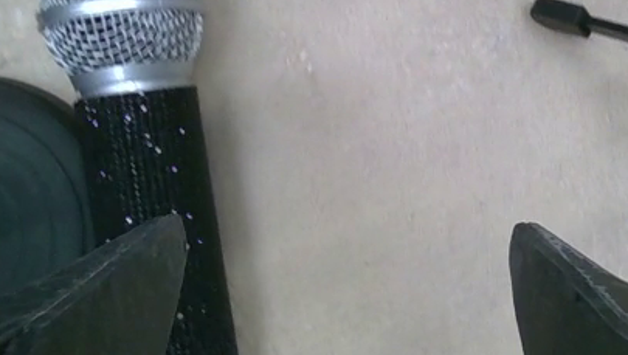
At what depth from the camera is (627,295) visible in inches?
3.79

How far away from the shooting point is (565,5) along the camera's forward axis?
227mm

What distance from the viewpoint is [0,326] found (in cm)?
9.1

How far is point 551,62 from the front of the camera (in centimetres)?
24.2

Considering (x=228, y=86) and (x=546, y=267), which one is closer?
(x=546, y=267)

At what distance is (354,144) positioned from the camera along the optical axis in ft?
0.812

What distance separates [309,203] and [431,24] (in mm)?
81

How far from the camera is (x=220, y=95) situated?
0.812ft

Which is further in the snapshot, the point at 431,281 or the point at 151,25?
the point at 431,281

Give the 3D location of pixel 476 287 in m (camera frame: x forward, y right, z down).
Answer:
(0.251, 0.062, 0.041)

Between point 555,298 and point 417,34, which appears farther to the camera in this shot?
point 417,34

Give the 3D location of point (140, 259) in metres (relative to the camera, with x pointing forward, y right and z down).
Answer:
(0.125, -0.031, 0.014)

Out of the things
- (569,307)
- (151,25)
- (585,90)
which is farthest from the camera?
(585,90)

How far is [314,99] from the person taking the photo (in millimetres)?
247

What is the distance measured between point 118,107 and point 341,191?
85 mm

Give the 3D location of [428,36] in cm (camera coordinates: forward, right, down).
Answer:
(24.3, 4.3, -5.2)

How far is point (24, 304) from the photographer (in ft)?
0.326

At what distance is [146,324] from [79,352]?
0.027m

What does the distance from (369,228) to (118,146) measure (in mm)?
94

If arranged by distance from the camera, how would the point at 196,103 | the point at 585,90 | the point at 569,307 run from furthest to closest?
the point at 585,90 > the point at 196,103 > the point at 569,307

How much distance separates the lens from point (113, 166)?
0.211 meters

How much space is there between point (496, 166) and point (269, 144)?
8.5 cm

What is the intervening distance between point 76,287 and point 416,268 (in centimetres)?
16.5
